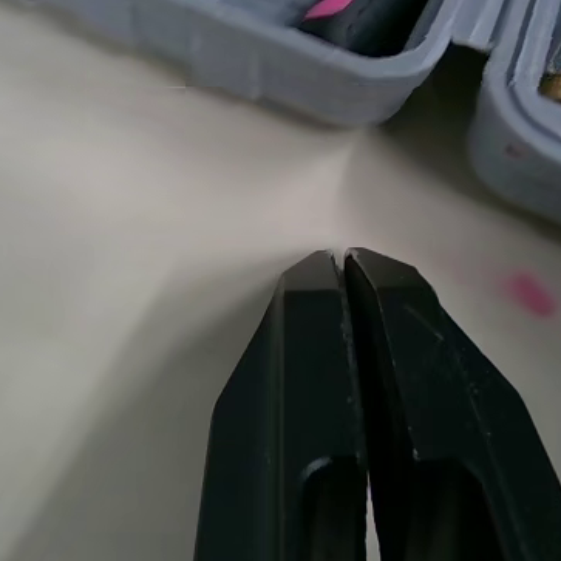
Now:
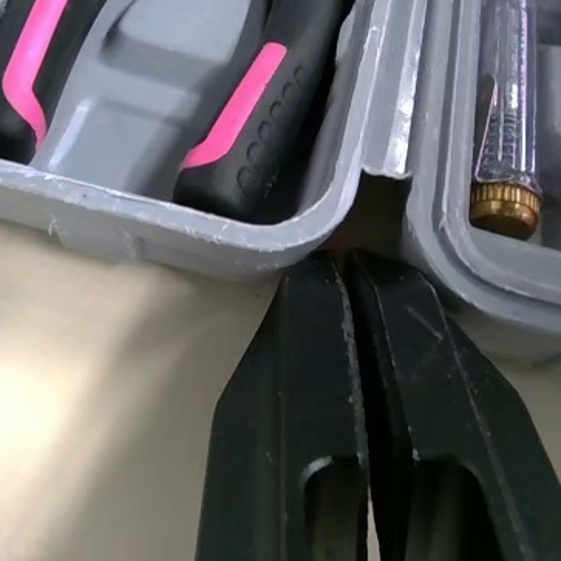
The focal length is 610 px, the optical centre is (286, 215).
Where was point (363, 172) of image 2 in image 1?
[452, 40]
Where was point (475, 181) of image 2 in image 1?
[547, 70]
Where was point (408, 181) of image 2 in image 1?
[488, 52]
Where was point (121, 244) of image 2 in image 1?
[246, 72]
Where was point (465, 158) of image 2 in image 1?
[542, 42]
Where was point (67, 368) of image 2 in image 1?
[186, 167]
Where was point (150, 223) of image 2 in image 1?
[276, 42]
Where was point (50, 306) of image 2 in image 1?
[179, 122]
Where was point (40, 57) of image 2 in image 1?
out of view
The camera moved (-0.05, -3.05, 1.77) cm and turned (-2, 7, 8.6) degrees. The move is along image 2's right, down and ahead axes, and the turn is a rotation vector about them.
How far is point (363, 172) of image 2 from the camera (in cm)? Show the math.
Same point in image 1: (452, 40)
Lens distortion: small
Corrected for the turn = (452, 40) rotated by (2, -7, -8.6) degrees = (347, 4)
Disparity in y = 4 − 172 = -168 px
Pixels from centre = 4 − 215 = -211 px
Depth = (focal length × move down − pixels from centre × move ahead) ÷ disparity = (610 × (-3.05) − (-211) × 1.77) ÷ (-168) = (-1860.5 − (-373.47)) ÷ (-168) = -1487.03 ÷ (-168) = 8.9 cm
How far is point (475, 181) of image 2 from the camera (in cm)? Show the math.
Same point in image 1: (547, 70)
Lens distortion: small
Corrected for the turn = (547, 70) rotated by (2, -7, -8.6) degrees = (440, 23)
Disparity in y = 23 − 181 = -158 px
Pixels from centre = 23 − 215 = -192 px
Depth = (focal length × move down − pixels from centre × move ahead) ÷ disparity = (610 × (-3.05) − (-192) × 1.77) ÷ (-158) = (-1860.5 − (-339.84)) ÷ (-158) = -1520.66 ÷ (-158) = 9.6 cm
